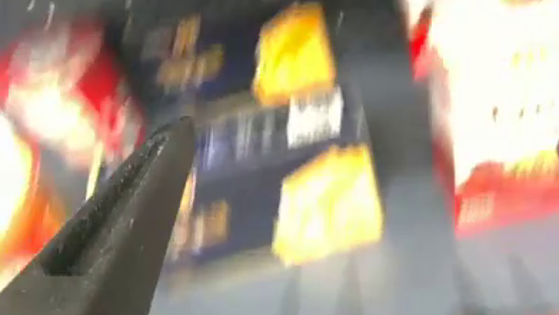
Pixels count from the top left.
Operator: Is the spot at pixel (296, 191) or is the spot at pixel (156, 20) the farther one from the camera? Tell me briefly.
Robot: The spot at pixel (156, 20) sits farther back.
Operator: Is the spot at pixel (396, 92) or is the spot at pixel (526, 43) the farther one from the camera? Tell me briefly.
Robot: The spot at pixel (396, 92) sits farther back.
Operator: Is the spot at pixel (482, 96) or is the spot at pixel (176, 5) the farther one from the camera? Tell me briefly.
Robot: The spot at pixel (176, 5) sits farther back.
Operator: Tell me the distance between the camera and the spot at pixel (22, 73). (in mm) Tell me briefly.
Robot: Around 403 mm.
